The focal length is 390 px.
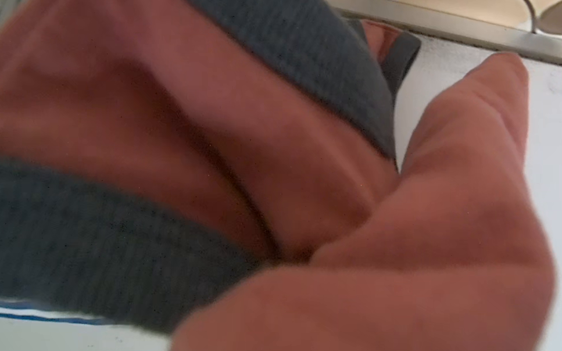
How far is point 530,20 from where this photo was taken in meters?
0.335

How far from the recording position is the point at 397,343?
7.4cm

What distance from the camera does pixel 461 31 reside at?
356mm

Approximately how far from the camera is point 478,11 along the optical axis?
1.146 ft

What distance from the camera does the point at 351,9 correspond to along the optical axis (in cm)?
37.3

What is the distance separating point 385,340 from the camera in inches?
2.92

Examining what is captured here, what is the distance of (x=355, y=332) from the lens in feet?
0.246

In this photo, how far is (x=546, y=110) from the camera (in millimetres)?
334
